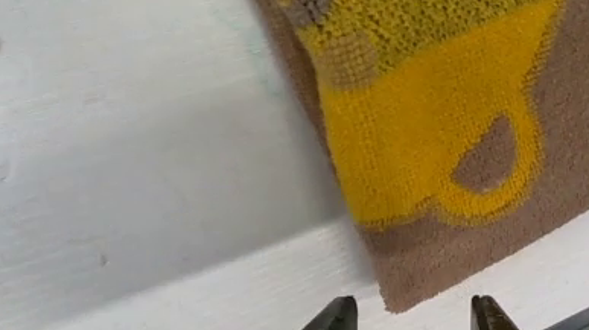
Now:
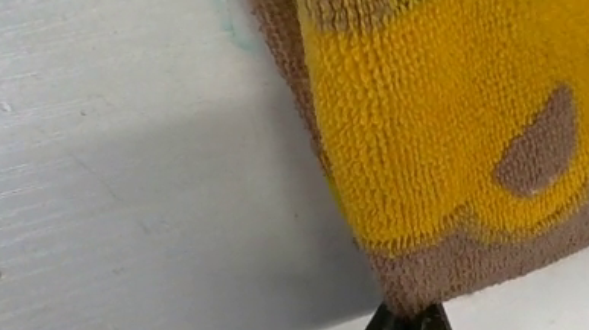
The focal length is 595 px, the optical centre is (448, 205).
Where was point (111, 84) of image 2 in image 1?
[188, 123]
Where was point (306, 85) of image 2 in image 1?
[323, 123]
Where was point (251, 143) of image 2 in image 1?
[280, 162]
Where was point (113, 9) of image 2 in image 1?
[192, 74]
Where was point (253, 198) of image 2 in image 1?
[281, 203]
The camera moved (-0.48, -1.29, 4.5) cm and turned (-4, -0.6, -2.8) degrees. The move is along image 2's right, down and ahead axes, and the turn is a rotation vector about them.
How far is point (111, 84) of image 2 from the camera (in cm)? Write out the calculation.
In image 1: (188, 123)
Lens distortion: small
Without the rotation = (188, 123) rotated by (4, 0.6, 2.8) degrees = (197, 68)
Parallax in x = 197 - 111 = 86 px
Pixels from centre = 197 - 448 = -251 px
Depth = (focal length × move right - pixels from centre × move ahead) / parallax = (595 × (-0.48) - (-251) × 4.5) / 86 = (-285.6 - (-1129.5)) / 86 = 843.9 / 86 = 9.8 cm
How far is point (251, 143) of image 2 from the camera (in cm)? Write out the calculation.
In image 1: (280, 162)
Lens distortion: small
Without the rotation = (280, 162) rotated by (4, 0.6, 2.8) degrees = (289, 112)
Parallax in x = 289 - 251 = 38 px
Pixels from centre = 289 - 448 = -159 px
Depth = (focal length × move right - pixels from centre × move ahead) / parallax = (595 × (-0.48) - (-159) × 4.5) / 38 = (-285.6 - (-715.5)) / 38 = 429.9 / 38 = 11.3 cm
